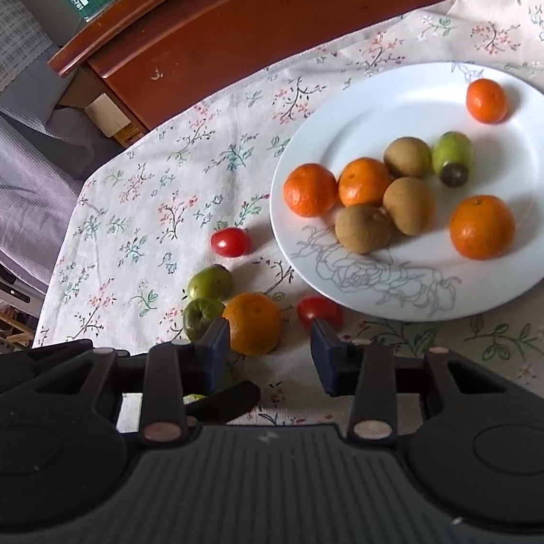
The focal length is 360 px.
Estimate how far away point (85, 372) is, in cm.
7.9
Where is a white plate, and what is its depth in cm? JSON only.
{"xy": [529, 159], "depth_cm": 16.7}
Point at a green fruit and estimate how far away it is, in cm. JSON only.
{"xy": [452, 152], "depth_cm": 17.2}
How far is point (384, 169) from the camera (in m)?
0.192
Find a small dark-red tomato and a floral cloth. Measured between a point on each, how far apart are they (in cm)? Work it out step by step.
Small dark-red tomato: at (230, 241), depth ≈ 23.9 cm
Floral cloth: at (118, 265), depth ≈ 32.0 cm
Offset across the image ≈ 11.9 cm
Depth offset = 32.0 - 23.9 = 8.1 cm
Total distance = sqrt(offset across the image^2 + depth offset^2) = sqrt(11.9^2 + 8.1^2) = 14.4 cm
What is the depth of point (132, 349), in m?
0.252
